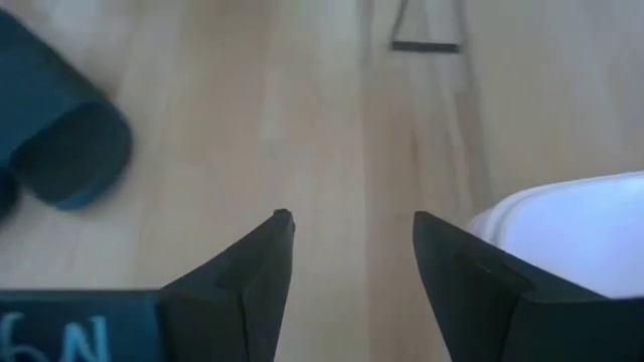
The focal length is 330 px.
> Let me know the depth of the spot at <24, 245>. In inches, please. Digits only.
10.4
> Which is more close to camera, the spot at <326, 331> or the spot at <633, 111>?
spot at <326, 331>
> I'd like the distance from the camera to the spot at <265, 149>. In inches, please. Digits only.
11.7
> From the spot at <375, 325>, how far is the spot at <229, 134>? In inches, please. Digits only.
8.1
